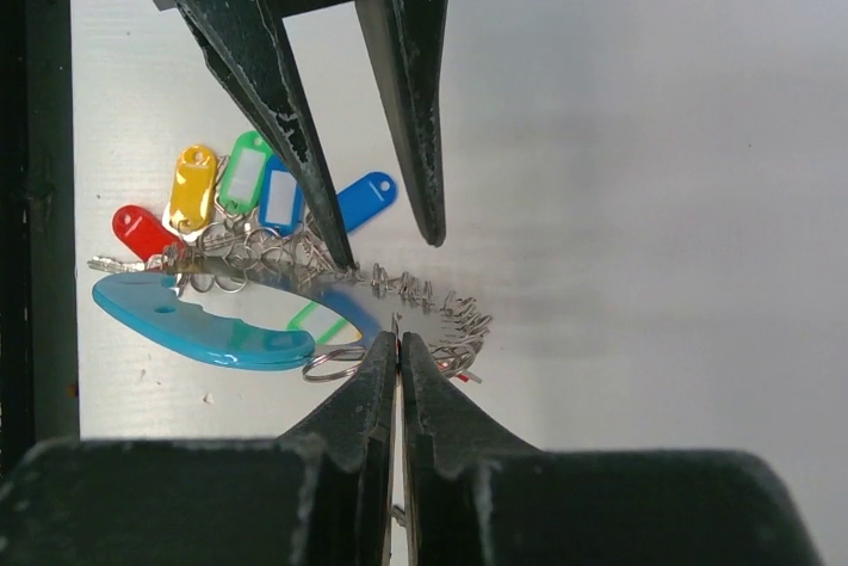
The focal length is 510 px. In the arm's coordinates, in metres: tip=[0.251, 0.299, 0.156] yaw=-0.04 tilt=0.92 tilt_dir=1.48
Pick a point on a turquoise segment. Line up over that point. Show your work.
Turquoise segment: at (198, 331)
Where the gripper would land: (383, 321)
Error right in the image ≈ -0.063 m
Error up in the image ≈ 0.002 m
Image right, in the arm's axes = (cos(yaw), sin(yaw)) = (cos(-0.04), sin(-0.04)) = (0.999, -0.040)
Image up, in the arm's axes = (-sin(yaw), cos(yaw)) = (0.040, 0.999)
Move = error right × image right + error up × image up = -0.063 × (0.999, -0.040) + 0.002 × (0.040, 0.999) = (-0.063, 0.005) m
Goal = tip + move = (0.251, 0.299) + (-0.063, 0.005) = (0.188, 0.304) m
Distance to move = √((-0.063)² + 0.005²) = 0.063 m
Lined up already (within 0.02 m)? 0.063 ≥ 0.02, so no
